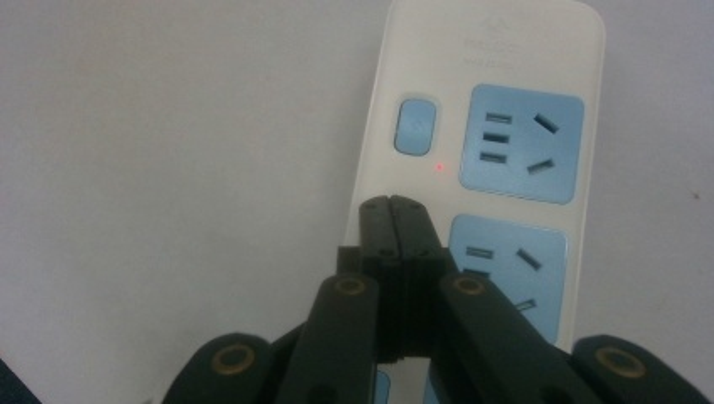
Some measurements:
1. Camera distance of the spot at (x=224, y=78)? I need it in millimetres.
152 mm.
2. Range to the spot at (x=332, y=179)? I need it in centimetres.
14.4 cm.
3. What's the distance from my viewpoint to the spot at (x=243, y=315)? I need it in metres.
0.139 m.
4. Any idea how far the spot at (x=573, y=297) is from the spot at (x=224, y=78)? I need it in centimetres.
14.9 cm.
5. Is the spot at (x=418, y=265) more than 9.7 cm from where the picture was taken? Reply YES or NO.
NO.
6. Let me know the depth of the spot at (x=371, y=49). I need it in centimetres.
14.9 cm.
